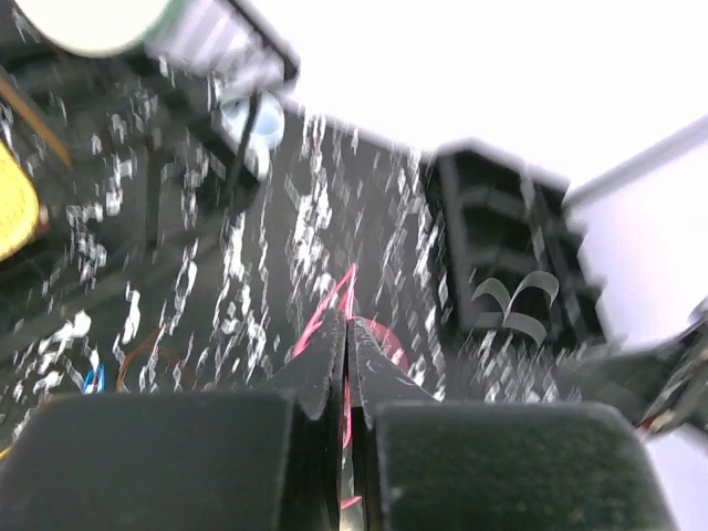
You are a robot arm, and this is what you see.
Depth to the surface at (545, 23), please.
59.9 centimetres
Guess how far the surface at (153, 289) is from the lens.
49.1 centimetres
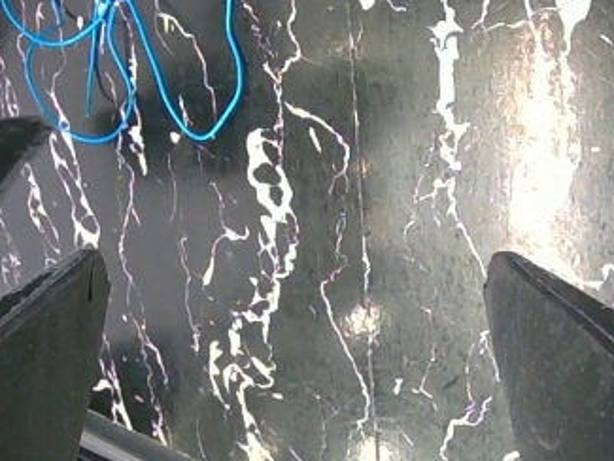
Depth to the surface at (461, 231), please.
28.7 centimetres
Guess how far the surface at (605, 29) is from the lens.
23.2 centimetres
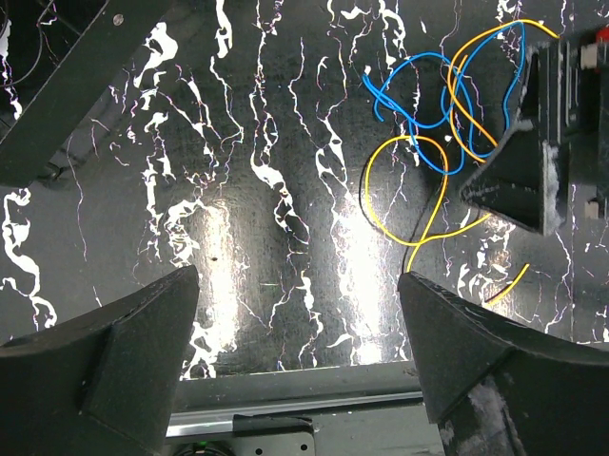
Depth to the surface at (369, 260), please.
32.4 centimetres
Guess how far the surface at (455, 298) is from the lens.
11.1 centimetres
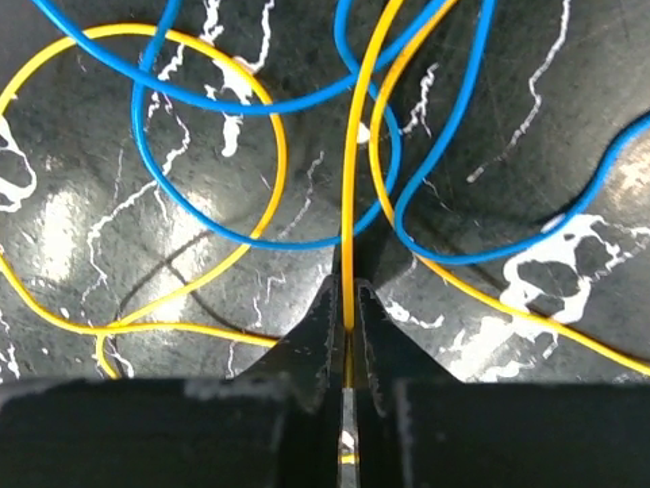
Depth to the surface at (106, 272), please.
17.4 centimetres
Guess how far the surface at (595, 207) is from the lens.
11.9 centimetres
